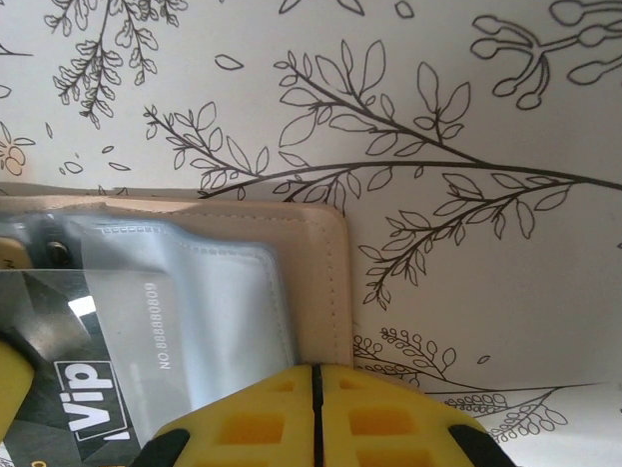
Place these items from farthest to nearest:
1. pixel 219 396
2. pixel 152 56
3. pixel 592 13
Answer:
pixel 219 396 > pixel 152 56 > pixel 592 13

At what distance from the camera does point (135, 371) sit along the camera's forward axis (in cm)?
10.4

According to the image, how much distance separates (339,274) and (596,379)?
0.178ft

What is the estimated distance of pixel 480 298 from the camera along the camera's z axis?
0.248 feet

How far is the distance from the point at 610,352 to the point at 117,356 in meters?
0.112

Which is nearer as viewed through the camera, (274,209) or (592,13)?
(592,13)

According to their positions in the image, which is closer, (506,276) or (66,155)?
(506,276)

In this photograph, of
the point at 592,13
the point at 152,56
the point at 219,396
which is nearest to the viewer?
the point at 592,13

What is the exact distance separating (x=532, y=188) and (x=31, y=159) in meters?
0.113

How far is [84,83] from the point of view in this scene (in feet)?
0.274

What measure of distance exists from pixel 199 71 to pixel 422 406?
0.074 m

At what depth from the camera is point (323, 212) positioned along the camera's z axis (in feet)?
0.254

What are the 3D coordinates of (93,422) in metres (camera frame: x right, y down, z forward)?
(-0.063, 0.055, 0.112)

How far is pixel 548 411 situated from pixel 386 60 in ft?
0.256

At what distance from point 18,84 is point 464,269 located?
10.6 centimetres

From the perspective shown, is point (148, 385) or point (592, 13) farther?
point (148, 385)

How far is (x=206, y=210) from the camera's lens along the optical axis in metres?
0.086

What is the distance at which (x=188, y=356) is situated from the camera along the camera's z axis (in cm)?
9.9

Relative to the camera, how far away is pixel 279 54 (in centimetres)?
6.9

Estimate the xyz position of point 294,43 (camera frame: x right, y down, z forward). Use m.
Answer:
(-0.003, -0.033, 0.067)

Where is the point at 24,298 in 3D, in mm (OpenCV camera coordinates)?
(-72, 16, 97)

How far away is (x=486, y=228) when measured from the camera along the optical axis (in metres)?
0.070

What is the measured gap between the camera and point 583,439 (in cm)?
8.1
